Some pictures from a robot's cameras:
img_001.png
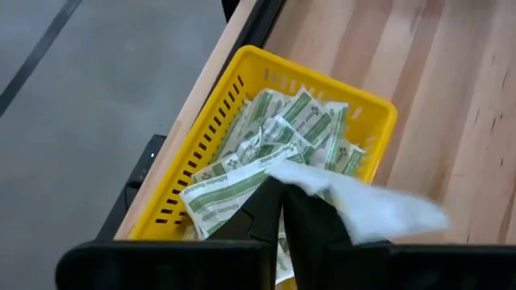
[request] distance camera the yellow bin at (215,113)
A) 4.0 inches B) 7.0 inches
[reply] B
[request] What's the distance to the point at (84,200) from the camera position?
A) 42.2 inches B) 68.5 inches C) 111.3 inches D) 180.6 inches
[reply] A
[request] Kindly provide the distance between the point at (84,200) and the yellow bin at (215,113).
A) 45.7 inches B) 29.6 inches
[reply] A
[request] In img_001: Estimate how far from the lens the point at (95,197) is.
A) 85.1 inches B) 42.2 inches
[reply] B
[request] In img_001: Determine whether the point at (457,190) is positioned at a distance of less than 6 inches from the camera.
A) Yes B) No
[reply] B
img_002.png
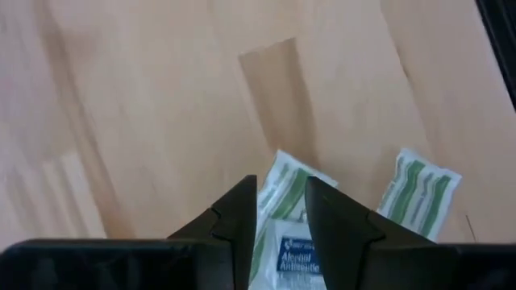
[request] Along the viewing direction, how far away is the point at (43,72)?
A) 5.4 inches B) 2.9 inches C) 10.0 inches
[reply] A
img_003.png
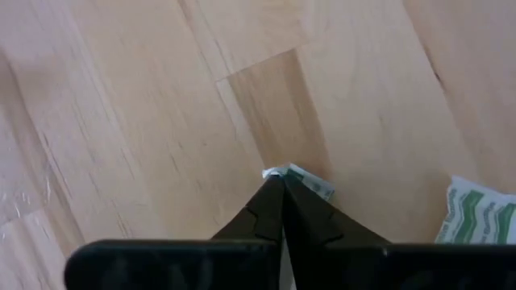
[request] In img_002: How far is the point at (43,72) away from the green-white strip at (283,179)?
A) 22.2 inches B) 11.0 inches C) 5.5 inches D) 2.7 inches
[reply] C
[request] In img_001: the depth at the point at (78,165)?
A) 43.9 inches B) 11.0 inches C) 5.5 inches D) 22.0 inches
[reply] A
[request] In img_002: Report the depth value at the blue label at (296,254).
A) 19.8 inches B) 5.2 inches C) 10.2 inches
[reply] B
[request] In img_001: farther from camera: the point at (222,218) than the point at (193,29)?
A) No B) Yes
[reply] A
